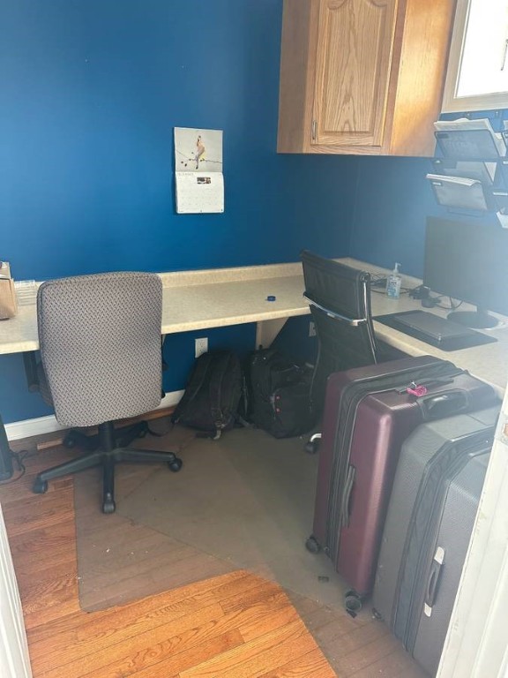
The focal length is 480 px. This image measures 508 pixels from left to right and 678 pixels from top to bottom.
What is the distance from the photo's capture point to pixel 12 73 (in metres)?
2.04

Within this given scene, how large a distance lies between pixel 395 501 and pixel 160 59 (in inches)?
85.9

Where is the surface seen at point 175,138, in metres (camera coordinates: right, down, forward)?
(-0.40, -1.01, 2.42)

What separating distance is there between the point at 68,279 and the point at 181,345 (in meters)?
1.18

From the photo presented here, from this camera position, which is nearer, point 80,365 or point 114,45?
point 80,365

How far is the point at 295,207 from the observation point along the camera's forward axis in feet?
9.46

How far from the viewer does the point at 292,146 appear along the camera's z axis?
2.58m

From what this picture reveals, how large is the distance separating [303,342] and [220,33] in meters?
1.84

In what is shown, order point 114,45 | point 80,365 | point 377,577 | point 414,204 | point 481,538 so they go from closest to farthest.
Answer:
point 481,538 < point 377,577 < point 80,365 < point 114,45 < point 414,204

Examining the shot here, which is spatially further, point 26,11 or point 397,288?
point 397,288

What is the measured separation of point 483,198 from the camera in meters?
2.03

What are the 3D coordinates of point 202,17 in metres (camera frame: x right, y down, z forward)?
(-0.25, -1.54, 2.32)

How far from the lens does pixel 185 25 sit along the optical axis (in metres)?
2.29

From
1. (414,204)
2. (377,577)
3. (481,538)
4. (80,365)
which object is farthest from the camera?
(414,204)

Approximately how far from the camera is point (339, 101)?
7.36 feet

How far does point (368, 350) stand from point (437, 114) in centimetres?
114

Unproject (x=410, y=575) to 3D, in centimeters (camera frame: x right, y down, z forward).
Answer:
(46, 69, 141)

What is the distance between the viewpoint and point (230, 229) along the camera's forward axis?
2.73m

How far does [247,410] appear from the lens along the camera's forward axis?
2.77 meters

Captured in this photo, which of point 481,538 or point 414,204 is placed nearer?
point 481,538

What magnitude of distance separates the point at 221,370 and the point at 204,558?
1080 millimetres

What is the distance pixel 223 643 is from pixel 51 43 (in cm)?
243

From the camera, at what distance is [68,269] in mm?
2383
